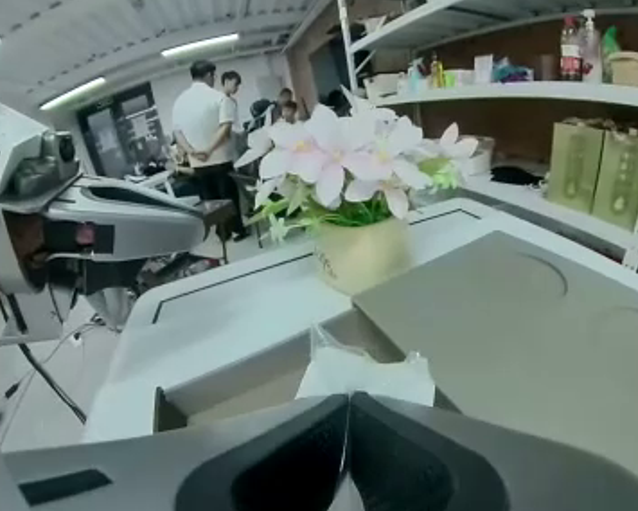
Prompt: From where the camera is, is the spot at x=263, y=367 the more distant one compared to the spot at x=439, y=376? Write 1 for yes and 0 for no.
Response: 1

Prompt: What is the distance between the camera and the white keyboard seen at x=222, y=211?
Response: Not in view.

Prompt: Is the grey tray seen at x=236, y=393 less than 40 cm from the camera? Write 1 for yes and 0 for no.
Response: 1

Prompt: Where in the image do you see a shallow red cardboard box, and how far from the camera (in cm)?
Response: Not in view.

